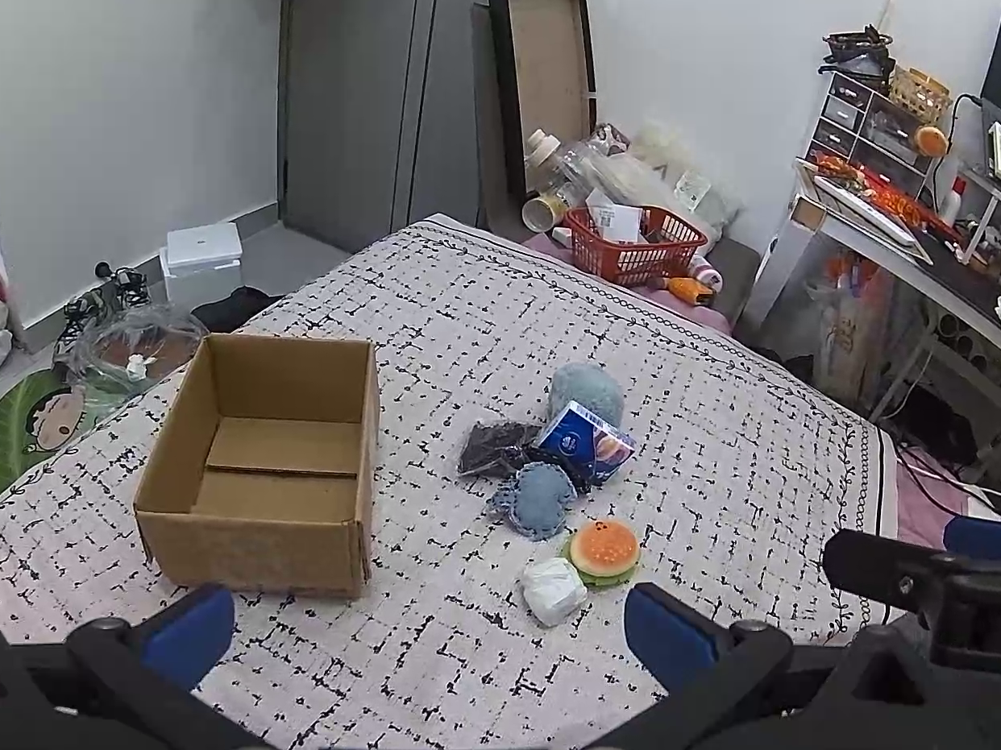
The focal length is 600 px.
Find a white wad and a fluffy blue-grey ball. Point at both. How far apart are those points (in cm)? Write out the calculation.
White wad: at (551, 590), depth: about 42.2 cm
Fluffy blue-grey ball: at (587, 391), depth: about 53.0 cm
Gap across the image: about 16.3 cm
Depth gap = 53.0 - 42.2 = 10.8 cm
Distance = sqrt(gap across the image^2 + depth gap^2) = sqrt(16.3^2 + 10.8^2) = 19.6 cm
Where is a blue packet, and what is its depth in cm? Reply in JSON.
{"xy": [587, 452], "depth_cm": 51.1}
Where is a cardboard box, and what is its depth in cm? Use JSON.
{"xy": [265, 464], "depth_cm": 51.9}
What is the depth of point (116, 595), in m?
0.41
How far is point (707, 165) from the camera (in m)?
1.04
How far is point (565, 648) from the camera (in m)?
0.42
